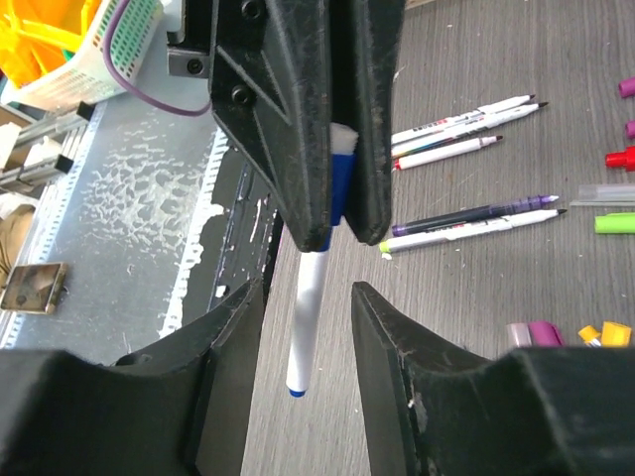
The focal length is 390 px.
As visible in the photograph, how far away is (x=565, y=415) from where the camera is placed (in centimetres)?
3.1

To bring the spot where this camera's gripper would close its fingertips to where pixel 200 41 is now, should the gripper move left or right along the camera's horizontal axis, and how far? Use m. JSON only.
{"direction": "left", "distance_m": 0.039}

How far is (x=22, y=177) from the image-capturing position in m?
0.760

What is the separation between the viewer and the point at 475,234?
289mm

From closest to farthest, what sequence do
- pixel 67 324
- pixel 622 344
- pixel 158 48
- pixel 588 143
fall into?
1. pixel 622 344
2. pixel 588 143
3. pixel 67 324
4. pixel 158 48

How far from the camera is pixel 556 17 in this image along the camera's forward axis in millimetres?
320

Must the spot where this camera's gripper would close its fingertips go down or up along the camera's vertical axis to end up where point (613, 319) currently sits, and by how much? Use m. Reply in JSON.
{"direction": "down", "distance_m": 0.029}

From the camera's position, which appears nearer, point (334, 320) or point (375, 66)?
point (375, 66)

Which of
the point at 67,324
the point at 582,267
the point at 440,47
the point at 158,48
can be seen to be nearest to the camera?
the point at 582,267

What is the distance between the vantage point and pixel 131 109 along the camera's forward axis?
0.662 meters

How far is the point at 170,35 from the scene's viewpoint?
0.477 feet

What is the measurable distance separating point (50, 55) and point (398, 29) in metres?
0.831

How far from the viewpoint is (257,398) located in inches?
13.56

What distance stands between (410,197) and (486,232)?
0.072 m

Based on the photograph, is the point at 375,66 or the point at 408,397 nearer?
the point at 408,397

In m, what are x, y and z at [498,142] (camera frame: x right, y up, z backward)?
(0.149, 0.080, -0.309)

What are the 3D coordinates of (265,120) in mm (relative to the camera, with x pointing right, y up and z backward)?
(-16, 41, -132)

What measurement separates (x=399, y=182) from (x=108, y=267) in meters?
0.412

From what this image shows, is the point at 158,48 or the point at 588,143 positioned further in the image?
the point at 158,48

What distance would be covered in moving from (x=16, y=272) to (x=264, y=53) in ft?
2.401

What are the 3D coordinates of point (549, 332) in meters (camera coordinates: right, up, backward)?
(0.147, -0.056, -0.239)

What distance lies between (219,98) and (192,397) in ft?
0.376

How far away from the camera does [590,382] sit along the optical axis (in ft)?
0.107

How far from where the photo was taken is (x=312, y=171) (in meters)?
0.103

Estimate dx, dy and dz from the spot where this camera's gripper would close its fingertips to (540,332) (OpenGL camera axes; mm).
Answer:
(145, -39, -92)

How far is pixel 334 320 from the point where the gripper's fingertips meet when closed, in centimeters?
18.9

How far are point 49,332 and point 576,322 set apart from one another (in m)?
0.633
